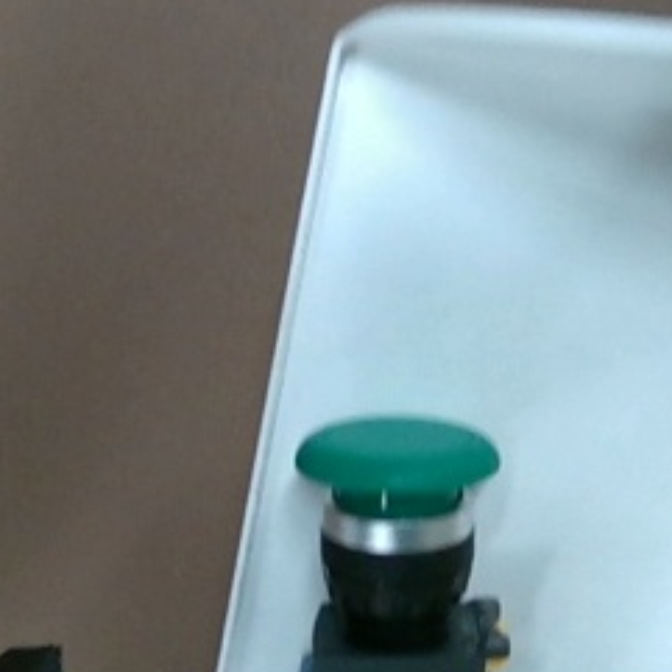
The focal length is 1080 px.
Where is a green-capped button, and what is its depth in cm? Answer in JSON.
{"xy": [386, 467], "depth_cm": 19.0}
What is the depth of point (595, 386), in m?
0.223
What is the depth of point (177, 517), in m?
0.305
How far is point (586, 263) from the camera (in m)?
0.222
